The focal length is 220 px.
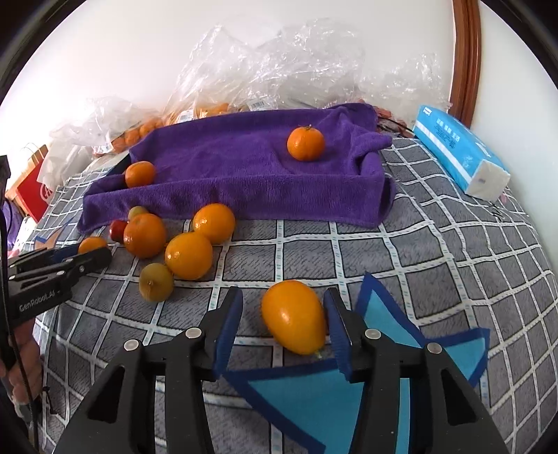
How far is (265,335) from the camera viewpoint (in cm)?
11.4

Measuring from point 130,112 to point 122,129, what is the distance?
0.133 ft

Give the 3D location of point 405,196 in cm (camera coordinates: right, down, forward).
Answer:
(11.3, -3.8, 17.3)

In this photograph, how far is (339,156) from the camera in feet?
0.778

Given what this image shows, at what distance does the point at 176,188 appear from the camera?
16.4 cm

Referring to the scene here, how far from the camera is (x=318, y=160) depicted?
0.233 metres

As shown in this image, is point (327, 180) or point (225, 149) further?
point (225, 149)

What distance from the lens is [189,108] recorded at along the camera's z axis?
354mm

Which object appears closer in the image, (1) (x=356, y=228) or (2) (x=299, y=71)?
(1) (x=356, y=228)

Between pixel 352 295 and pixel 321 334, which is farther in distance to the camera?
pixel 352 295

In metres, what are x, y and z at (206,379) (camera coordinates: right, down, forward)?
(-0.028, 0.051, 0.062)

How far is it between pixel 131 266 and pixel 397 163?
31.2cm

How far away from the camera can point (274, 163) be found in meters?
0.227

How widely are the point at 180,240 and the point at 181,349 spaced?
0.086 meters

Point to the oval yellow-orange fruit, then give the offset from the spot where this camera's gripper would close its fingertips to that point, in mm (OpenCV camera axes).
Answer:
[295, 316], offset (5, 1, -30)

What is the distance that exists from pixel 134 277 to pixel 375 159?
0.761 feet

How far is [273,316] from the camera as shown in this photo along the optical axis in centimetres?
10.4

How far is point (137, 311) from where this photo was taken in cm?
12.2
